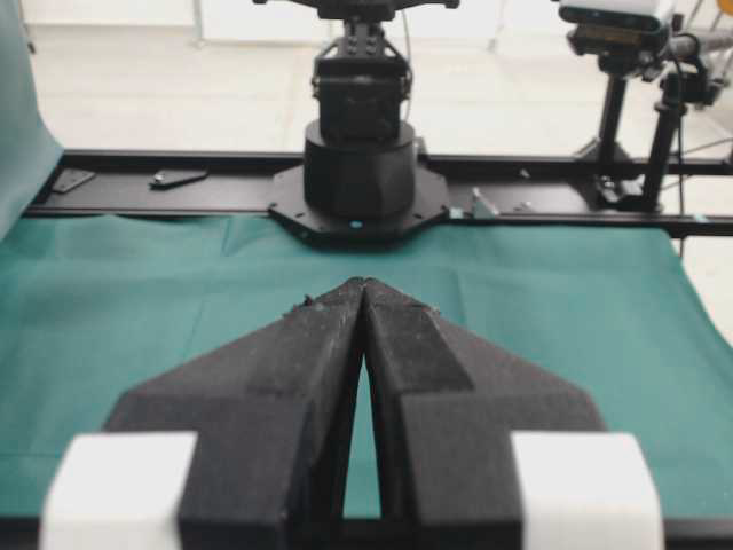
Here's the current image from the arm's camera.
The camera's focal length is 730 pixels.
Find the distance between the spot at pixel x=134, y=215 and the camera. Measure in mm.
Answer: 775
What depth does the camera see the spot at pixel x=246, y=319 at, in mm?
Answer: 627
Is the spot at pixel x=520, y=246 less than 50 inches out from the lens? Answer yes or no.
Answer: yes
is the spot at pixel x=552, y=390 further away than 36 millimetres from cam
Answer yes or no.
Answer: yes
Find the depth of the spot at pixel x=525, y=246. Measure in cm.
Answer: 73.6
